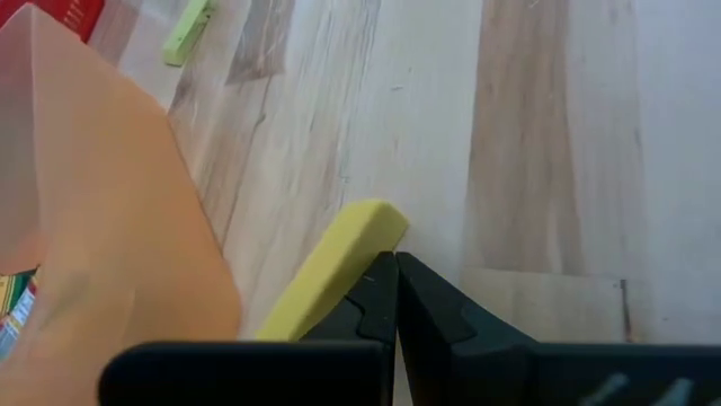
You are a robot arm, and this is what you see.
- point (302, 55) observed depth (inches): 6.7
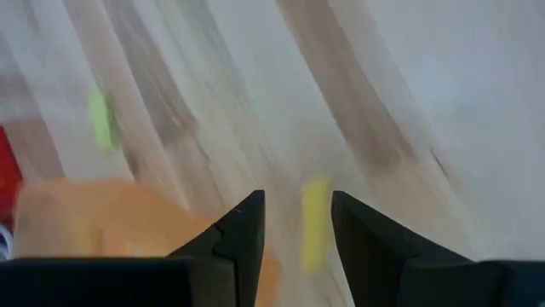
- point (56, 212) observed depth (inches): 10.8
